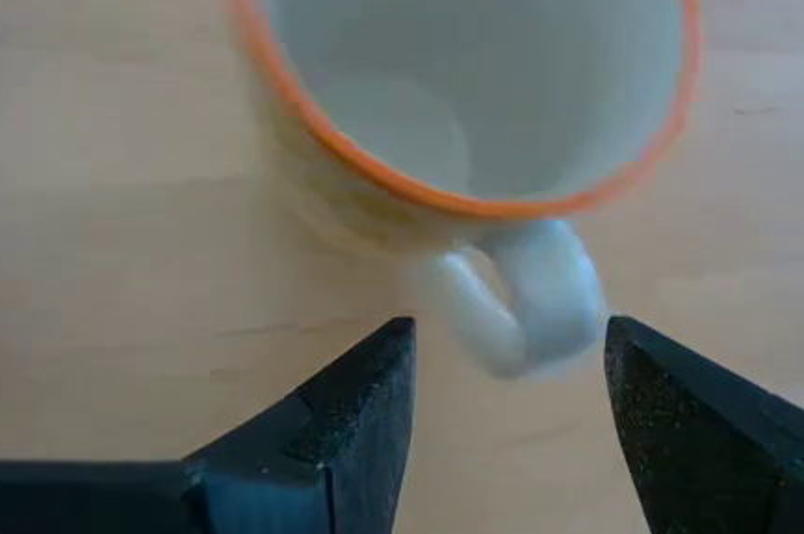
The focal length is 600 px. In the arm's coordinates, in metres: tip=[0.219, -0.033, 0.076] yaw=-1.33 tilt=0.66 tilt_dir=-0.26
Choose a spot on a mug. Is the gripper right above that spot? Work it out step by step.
Mug: at (433, 143)
Going straight down, the gripper lands at: (385, 352)
Gap right in the picture: about 0.013 m
Gap up in the picture: about 0.071 m
Picture right, in the arm's axes = (cos(yaw), sin(yaw)) = (cos(-1.33), sin(-1.33)) = (0.238, -0.971)
Picture up, in the arm's axes = (-sin(yaw), cos(yaw)) = (0.971, 0.238)
Move = gap right * picture right + gap up * picture up = 0.013 * (0.238, -0.971) + 0.071 * (0.971, 0.238) = (0.072, 0.004) m
Goal = tip + move = (0.219, -0.033) + (0.072, 0.004) = (0.291, -0.029) m
Length of the move = sqrt(0.072^2 + 0.004^2) = 0.072 m
Lined up (within 0.02 m)? 0.072 >= 0.02, so no
